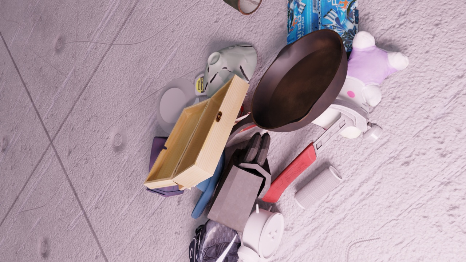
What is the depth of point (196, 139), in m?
0.75
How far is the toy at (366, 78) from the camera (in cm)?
68.4
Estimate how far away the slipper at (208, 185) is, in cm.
86.1
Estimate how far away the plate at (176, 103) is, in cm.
100.1
